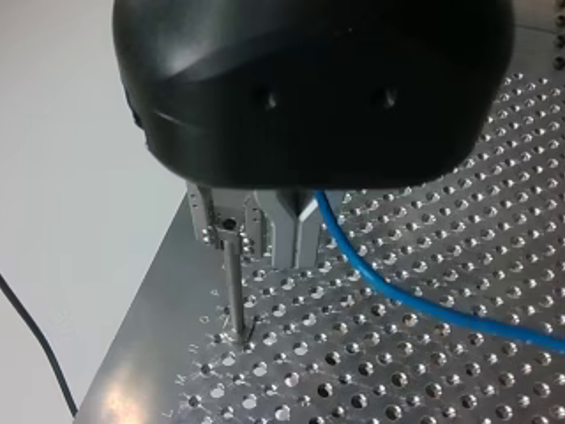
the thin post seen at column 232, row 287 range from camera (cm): 27.9
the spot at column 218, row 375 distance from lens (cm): 31.6
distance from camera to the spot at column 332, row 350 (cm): 32.7
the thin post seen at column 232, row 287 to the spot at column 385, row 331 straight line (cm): 11.5
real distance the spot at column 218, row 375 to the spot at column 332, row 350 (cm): 7.1
